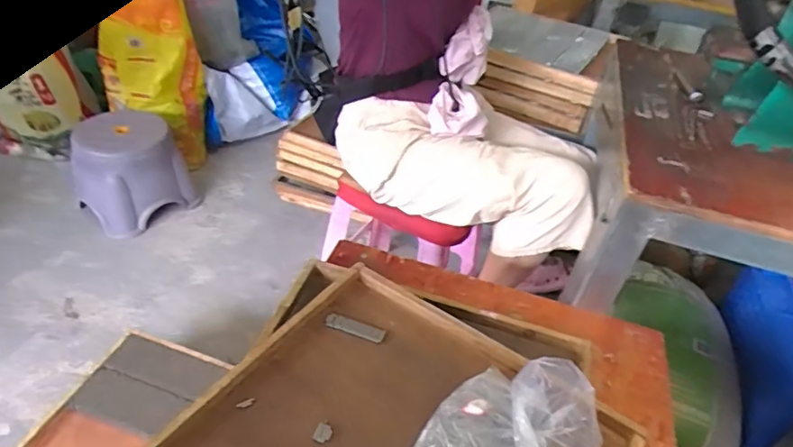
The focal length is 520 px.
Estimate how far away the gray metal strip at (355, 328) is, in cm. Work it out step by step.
Endpoints: (326, 317), (384, 338)
Real size ≈ 7.9 cm
Size in the image = sqrt((384 - 326)^2 + (338 - 317)^2) = 62 px
Distance = focal length * real size / size in the image = 520 * 7.9 / 62 = 66.3 cm
